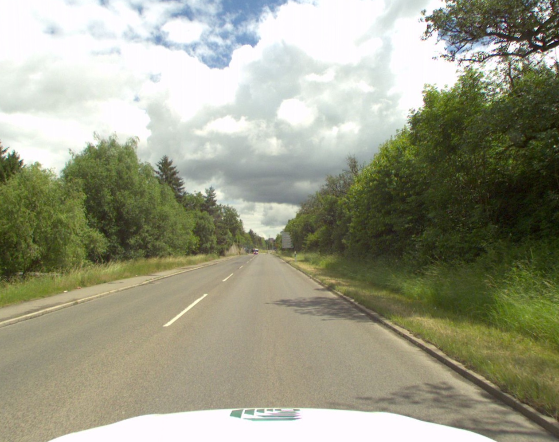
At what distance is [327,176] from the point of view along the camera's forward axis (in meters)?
44.8

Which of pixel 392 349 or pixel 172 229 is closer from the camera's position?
pixel 392 349

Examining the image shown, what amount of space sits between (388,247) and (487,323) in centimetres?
1610

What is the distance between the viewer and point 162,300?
13.3 m

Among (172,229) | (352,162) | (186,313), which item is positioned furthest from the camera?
(352,162)

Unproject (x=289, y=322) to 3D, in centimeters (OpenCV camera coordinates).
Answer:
(18, 204, 865)

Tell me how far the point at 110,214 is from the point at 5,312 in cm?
2496

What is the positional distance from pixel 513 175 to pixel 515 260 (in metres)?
6.03

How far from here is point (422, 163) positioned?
18.0m

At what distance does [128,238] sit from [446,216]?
28542 mm

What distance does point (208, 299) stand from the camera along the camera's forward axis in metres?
13.0

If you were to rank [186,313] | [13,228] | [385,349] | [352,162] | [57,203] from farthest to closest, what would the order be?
[352,162] > [57,203] > [13,228] > [186,313] > [385,349]

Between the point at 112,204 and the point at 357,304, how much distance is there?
29743 mm

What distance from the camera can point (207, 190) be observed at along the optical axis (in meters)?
78.8

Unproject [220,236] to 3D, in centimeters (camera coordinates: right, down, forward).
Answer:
(-1089, 289, 7690)

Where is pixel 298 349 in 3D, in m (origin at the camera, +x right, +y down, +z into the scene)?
(0.26, 1.89, 6.30)

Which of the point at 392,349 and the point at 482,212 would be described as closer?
the point at 392,349

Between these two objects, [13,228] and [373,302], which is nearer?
[373,302]

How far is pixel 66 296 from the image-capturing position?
15392mm

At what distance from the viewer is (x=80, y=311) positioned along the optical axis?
38.7ft

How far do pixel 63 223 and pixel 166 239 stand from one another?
18.3m

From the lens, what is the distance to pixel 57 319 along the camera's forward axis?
10456 mm

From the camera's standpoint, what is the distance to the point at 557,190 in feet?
48.2
